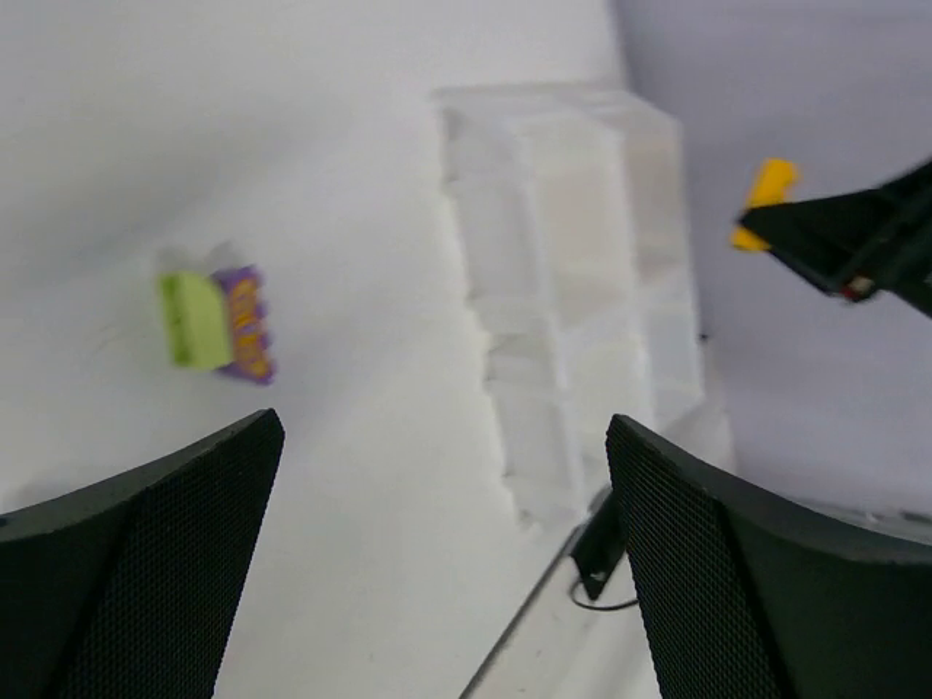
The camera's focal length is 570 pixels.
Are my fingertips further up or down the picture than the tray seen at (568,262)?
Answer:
down
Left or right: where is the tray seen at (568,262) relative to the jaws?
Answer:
right
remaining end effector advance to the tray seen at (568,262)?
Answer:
approximately 11.6 inches
